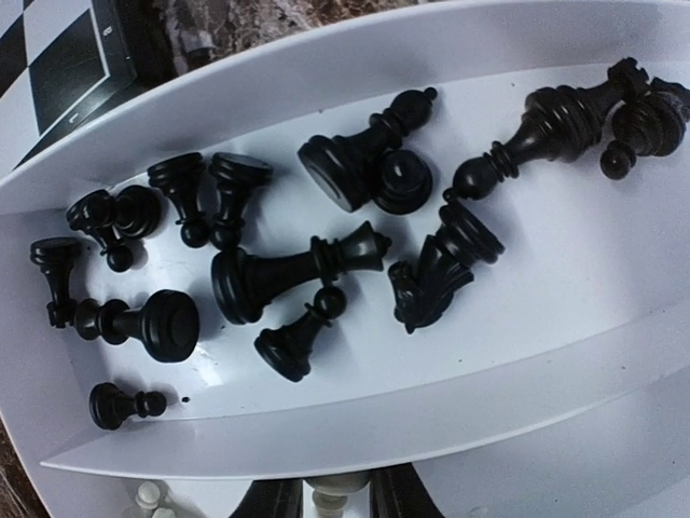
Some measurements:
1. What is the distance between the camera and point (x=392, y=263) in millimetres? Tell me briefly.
Roughly 89 mm.
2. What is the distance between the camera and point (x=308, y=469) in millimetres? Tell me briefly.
Roughly 69 mm.
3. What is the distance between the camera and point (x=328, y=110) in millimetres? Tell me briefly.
Roughly 88 mm.
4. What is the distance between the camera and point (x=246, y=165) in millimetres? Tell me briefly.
Roughly 84 mm.
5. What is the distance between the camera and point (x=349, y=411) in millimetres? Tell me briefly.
Roughly 89 mm.
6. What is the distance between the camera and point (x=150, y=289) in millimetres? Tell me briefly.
Roughly 98 mm.
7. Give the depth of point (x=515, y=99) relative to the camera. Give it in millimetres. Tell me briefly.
The camera is 82 mm from point (x=515, y=99).
